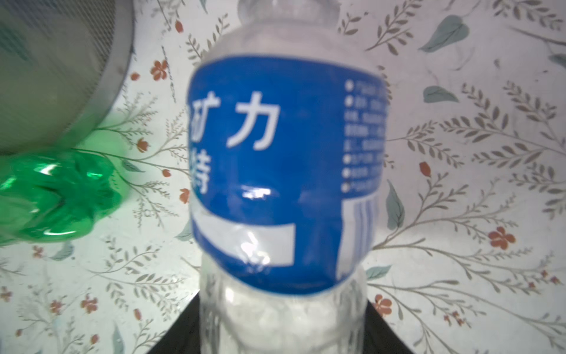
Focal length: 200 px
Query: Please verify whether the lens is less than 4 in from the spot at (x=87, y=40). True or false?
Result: false
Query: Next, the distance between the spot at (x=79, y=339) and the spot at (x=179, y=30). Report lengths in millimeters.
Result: 270 mm
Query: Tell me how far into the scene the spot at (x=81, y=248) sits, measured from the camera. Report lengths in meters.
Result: 0.178 m
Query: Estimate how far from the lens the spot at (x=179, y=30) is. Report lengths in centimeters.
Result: 16.4 cm
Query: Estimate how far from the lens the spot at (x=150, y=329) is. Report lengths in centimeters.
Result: 16.9 cm
